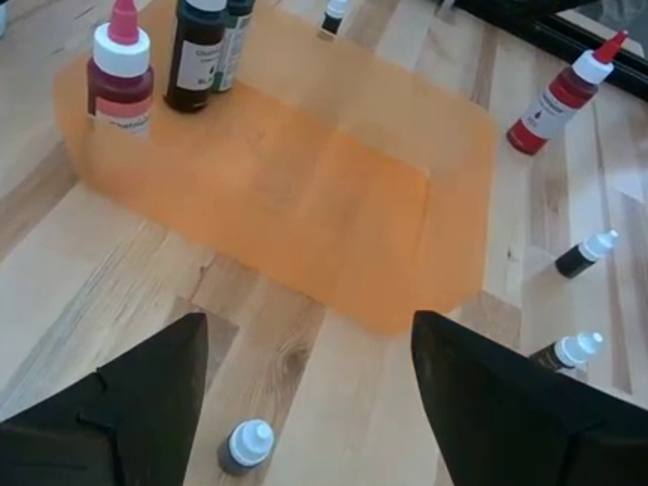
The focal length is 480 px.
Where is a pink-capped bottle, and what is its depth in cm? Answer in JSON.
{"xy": [119, 63], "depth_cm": 23.6}
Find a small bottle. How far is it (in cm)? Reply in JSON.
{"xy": [592, 249], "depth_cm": 36.4}
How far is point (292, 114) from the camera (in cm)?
40.2
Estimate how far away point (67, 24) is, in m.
0.386
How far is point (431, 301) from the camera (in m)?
0.262
